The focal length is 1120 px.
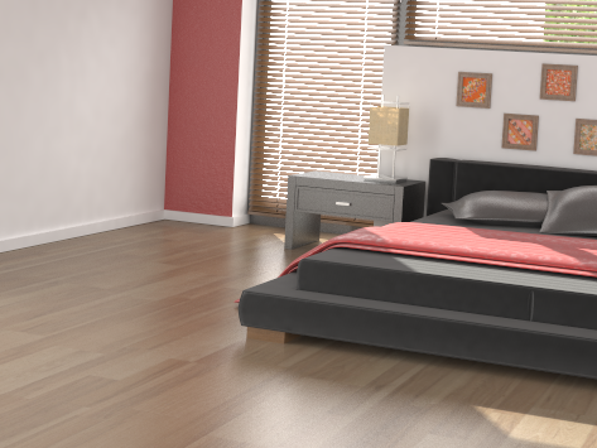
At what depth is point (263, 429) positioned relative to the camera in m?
3.30

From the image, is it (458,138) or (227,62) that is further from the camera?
(227,62)

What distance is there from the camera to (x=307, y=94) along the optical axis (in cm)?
708

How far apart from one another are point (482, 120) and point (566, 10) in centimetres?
83

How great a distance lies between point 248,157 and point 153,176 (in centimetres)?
62

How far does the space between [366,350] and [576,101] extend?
8.34 ft

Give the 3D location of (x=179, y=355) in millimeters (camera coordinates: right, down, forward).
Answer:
(-421, 467, 4073)

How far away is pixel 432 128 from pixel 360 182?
23.5 inches

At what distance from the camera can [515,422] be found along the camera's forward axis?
3.46 meters

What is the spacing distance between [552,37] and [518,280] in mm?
2718

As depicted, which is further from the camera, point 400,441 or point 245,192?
point 245,192

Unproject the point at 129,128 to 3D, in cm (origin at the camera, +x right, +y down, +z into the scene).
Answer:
(-103, -59, 691)

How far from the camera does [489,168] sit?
20.3ft

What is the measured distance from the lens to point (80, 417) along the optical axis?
3.35m

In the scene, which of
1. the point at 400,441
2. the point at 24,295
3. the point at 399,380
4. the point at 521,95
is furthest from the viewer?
the point at 521,95

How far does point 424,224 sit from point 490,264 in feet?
3.09

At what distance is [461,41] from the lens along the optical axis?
21.7ft

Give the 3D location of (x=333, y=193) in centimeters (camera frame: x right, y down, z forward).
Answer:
(20, -17, 631)

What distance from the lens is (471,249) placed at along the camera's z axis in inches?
177

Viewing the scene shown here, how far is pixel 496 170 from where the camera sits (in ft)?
20.2

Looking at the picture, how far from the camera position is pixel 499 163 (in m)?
6.18

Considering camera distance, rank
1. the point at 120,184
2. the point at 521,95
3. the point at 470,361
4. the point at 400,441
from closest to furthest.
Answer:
the point at 400,441 < the point at 470,361 < the point at 521,95 < the point at 120,184

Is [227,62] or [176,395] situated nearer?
[176,395]
